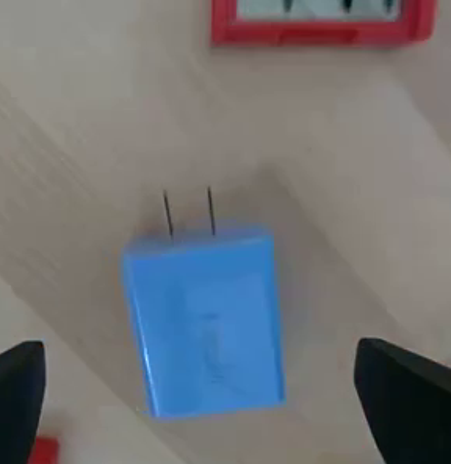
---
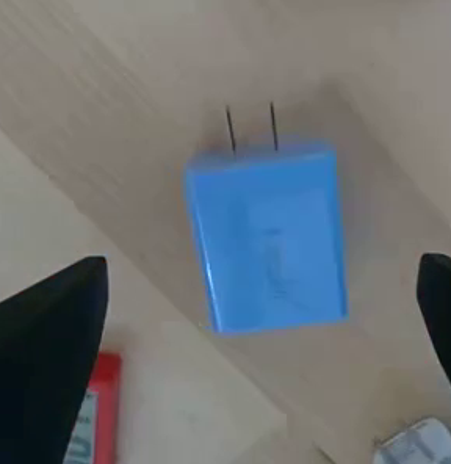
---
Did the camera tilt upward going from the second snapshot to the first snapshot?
yes

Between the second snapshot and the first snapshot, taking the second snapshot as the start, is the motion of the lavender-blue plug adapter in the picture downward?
yes

